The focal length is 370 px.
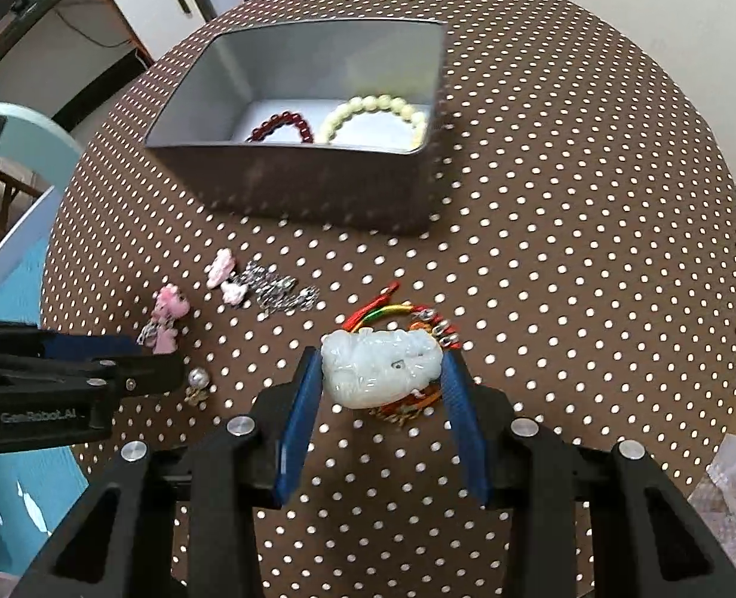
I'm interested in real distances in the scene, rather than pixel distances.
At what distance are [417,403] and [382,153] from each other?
10.2cm

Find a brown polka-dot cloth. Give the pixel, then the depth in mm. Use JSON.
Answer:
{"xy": [591, 235], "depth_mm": 166}

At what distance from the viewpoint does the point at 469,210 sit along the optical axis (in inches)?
7.06

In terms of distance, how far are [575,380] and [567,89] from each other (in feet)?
0.616

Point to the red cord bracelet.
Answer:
(382, 310)

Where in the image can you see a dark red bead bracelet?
(283, 126)

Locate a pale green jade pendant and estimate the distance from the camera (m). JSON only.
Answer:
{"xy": [379, 367], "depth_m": 0.117}

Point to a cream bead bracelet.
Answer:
(376, 113)

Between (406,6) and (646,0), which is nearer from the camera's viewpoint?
(406,6)

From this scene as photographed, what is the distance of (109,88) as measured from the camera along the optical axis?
1334mm

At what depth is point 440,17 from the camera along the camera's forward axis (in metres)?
0.231

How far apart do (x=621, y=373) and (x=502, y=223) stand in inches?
3.83

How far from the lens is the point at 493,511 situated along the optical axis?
13.8 cm

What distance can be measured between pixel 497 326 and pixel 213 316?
0.463ft

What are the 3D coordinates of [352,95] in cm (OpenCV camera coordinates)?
(-1.1, -12.4, 20.3)

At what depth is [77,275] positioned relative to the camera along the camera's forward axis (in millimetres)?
210

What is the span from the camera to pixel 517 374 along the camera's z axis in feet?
0.504

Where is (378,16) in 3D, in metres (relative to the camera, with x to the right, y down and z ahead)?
(0.006, -0.230, 0.240)

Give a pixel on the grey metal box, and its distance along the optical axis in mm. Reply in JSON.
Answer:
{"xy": [298, 169], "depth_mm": 140}

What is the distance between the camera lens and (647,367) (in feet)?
0.468

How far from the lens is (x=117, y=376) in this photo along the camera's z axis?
0.116 meters

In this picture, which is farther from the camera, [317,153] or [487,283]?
[487,283]

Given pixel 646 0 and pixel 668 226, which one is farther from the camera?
pixel 646 0
